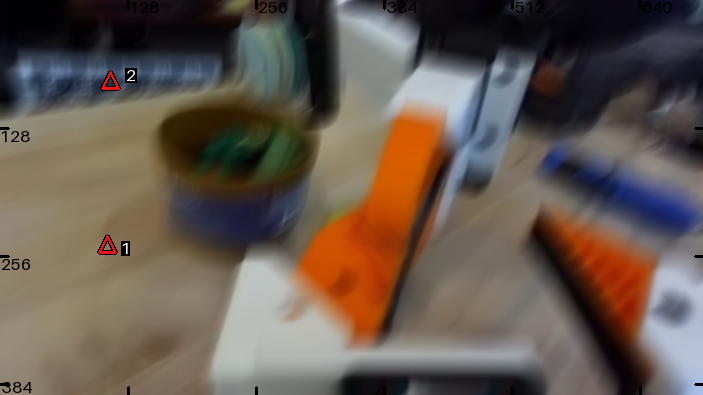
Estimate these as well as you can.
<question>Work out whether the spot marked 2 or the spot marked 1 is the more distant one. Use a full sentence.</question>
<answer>Between the spot marked 2 and the spot marked 1, the object deeper in the scene is the spot marked 2.</answer>
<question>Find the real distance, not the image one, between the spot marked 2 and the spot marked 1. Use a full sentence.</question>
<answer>The straight-line distance between the spot marked 2 and the spot marked 1 is 128.9 centimeters.</answer>
